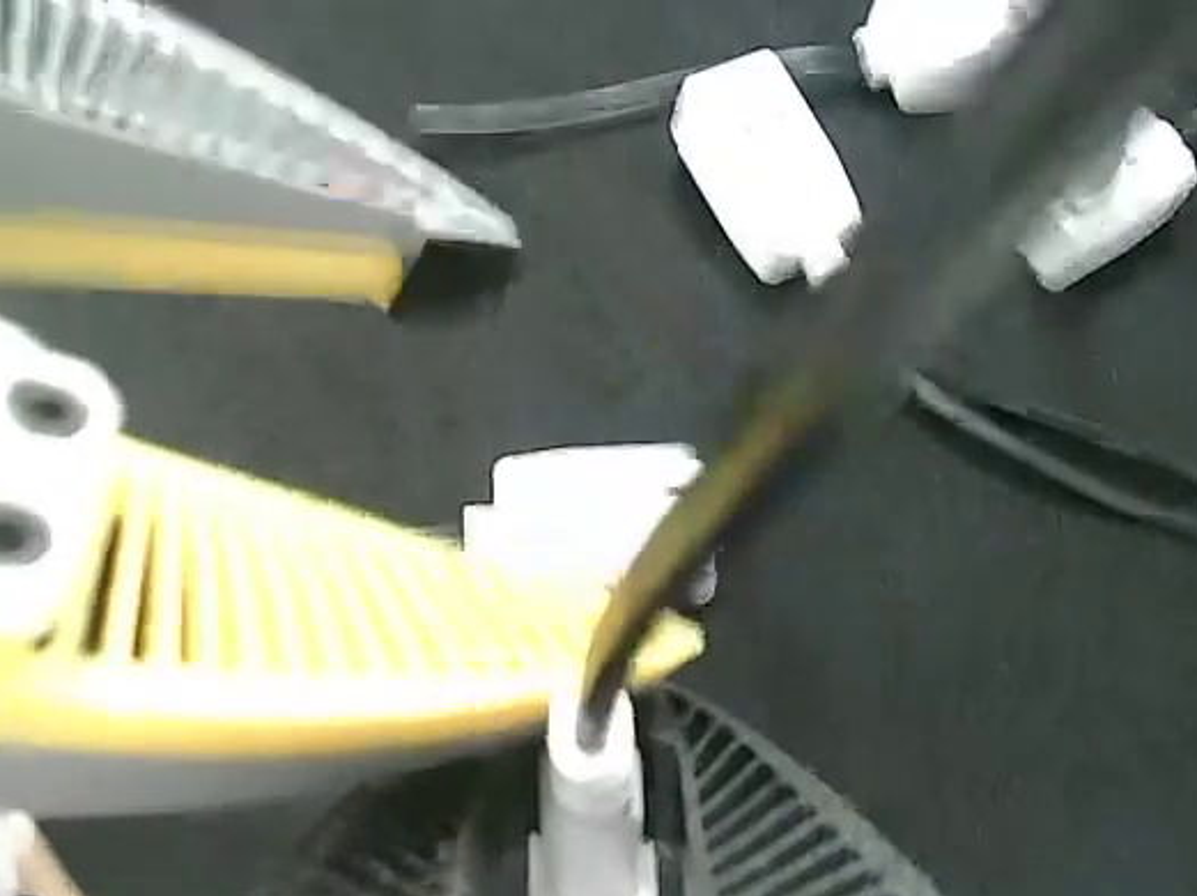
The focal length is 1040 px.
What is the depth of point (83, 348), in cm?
25.9
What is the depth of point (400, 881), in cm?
9.2
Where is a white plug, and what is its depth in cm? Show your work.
Pixel: (759, 155)
Edge pixels: (711, 205), (826, 137)
Apparent size = sqrt((826 - 711)^2 + (205 - 137)^2) = 134 px
True size ≈ 3.5 cm
Distance = focal length * true size / apparent size = 1040 * 3.5 / 134 = 27.2 cm
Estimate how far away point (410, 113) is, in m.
0.291
